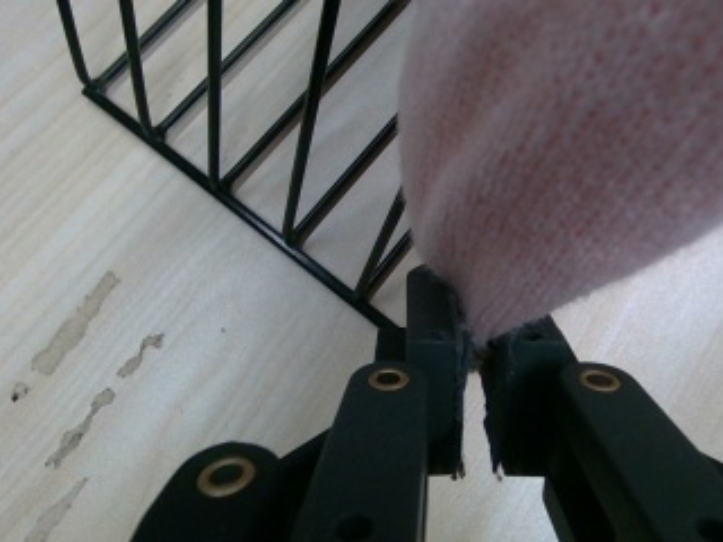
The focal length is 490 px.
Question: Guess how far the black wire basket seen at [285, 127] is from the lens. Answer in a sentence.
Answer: It's about 18 cm away.

